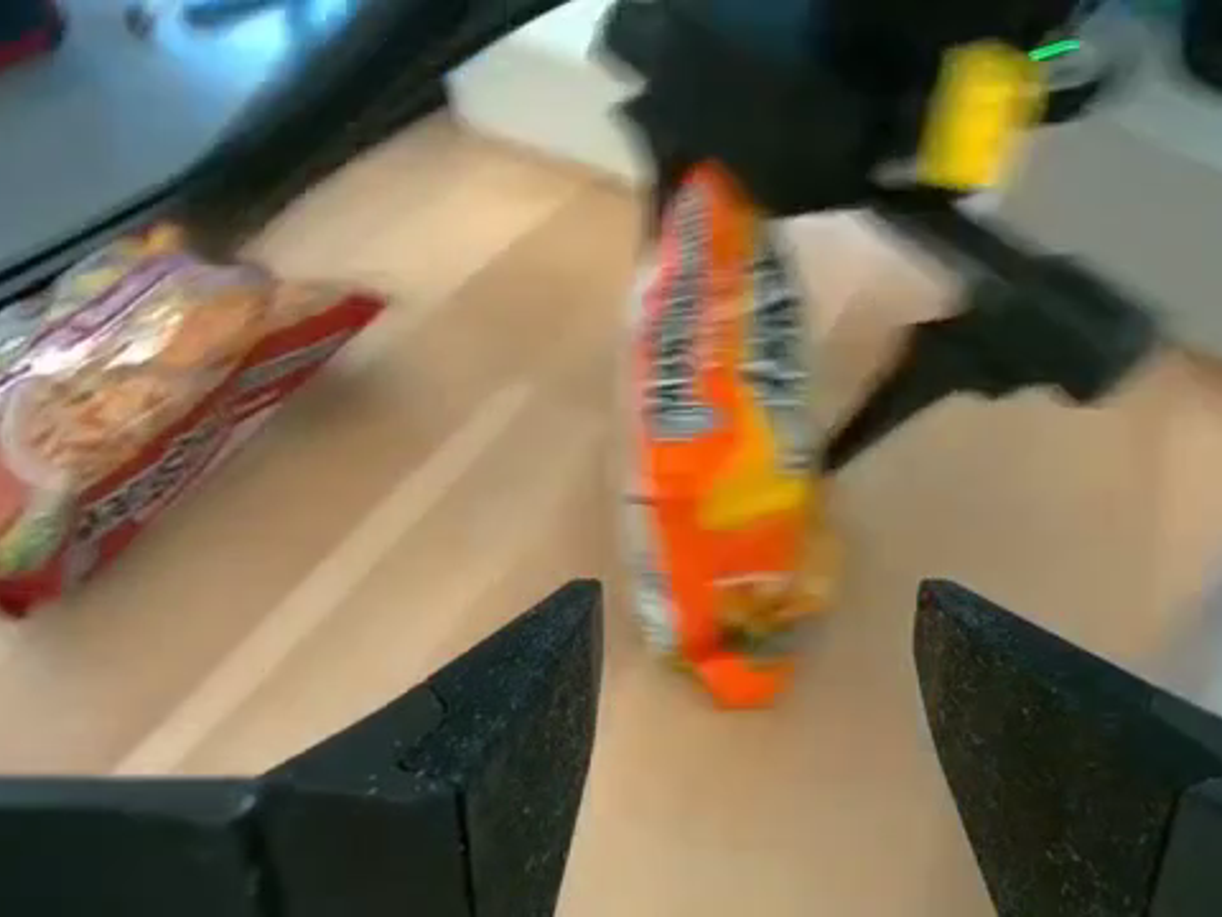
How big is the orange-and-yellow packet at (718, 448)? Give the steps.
True size ≈ 14.0 cm
Edges: (691, 175), (744, 704)
Size in pixels = √((744 - 691)² + (704 - 175)²) = 532 px
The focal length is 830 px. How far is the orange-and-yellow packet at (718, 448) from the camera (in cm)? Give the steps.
Depth = focal length · true size / size in pixels = 830 · 14.0 / 532 = 21.8 cm
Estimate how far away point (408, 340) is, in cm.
31.4
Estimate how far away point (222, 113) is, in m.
2.036
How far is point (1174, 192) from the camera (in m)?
0.338
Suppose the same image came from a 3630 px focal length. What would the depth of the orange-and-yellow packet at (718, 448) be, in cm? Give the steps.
Depth = focal length · true size / size in pixels = 3630 · 14.0 / 532 = 95.5 cm
